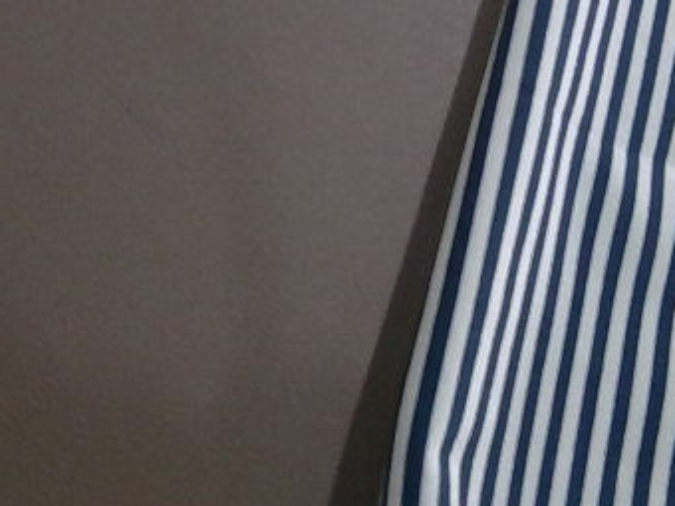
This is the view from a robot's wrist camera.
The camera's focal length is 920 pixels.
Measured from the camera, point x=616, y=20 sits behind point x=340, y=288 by 28 mm.
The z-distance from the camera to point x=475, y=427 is 179 mm.
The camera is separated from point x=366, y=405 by 174 mm.
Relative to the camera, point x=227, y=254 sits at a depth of 167 mm.
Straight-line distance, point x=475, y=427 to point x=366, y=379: 24 mm.
